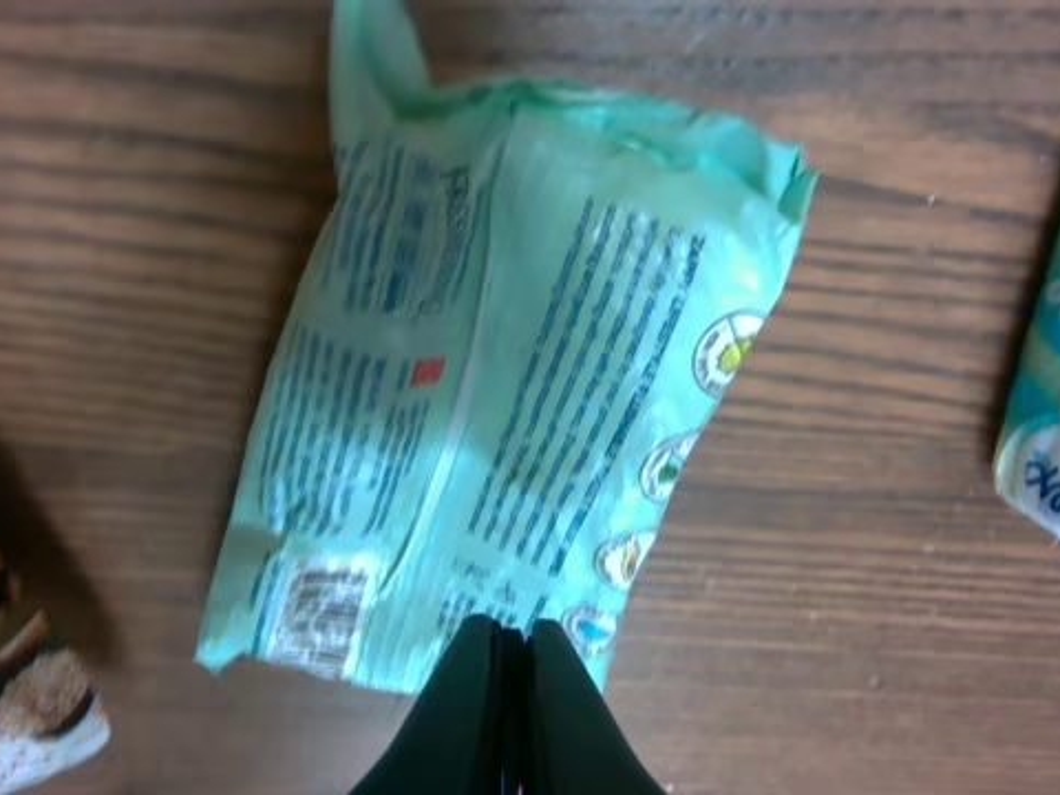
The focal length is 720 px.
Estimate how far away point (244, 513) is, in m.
0.13
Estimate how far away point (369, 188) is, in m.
0.10
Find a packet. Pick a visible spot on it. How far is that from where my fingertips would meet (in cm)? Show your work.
Where the fingertips would meet: at (506, 652), depth ≈ 9.5 cm
Packet: at (542, 285), depth ≈ 9.5 cm
Forward = object depth - fingertip depth = 9.5 - 9.5 = 0.0 cm
Right of the fingertips ≈ 0.5 cm
Down from the fingertips ≈ -4.9 cm
Total distance = sqrt(forward^2 + right^2 + down^2) = sqrt(0.0^2 + 0.5^2 + (-4.9)^2) = 4.9 cm
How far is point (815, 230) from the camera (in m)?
0.12
